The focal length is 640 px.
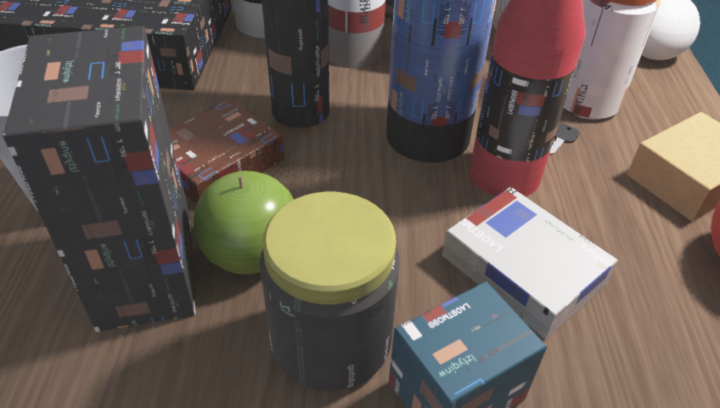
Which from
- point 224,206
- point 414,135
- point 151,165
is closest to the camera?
point 151,165

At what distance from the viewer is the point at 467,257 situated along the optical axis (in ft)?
1.478

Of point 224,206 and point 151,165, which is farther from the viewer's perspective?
point 224,206

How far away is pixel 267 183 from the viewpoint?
1.423 ft

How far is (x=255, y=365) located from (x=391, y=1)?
453mm

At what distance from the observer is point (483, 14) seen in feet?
1.513

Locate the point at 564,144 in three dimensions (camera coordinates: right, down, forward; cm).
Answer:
(18.2, -5.3, 57.0)

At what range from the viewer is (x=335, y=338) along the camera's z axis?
349 millimetres

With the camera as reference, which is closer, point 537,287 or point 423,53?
point 537,287

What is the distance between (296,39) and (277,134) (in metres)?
0.078

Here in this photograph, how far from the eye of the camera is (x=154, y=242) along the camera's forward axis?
37.6 cm

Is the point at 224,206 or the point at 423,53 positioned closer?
the point at 224,206

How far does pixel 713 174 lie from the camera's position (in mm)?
492

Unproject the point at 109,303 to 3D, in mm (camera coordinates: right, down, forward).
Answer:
(-159, 63, 404)

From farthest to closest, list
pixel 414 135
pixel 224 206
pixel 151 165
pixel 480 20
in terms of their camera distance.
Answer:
pixel 414 135 → pixel 480 20 → pixel 224 206 → pixel 151 165

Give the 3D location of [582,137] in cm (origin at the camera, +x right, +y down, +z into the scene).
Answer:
(20.1, -6.0, 57.8)

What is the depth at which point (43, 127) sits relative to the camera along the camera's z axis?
30.9 centimetres

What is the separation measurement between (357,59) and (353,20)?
43 mm

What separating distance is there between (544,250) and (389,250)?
152 mm

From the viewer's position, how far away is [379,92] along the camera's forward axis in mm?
621

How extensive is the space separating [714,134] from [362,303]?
364 millimetres

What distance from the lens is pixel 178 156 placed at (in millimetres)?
506

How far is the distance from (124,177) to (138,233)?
1.71 inches
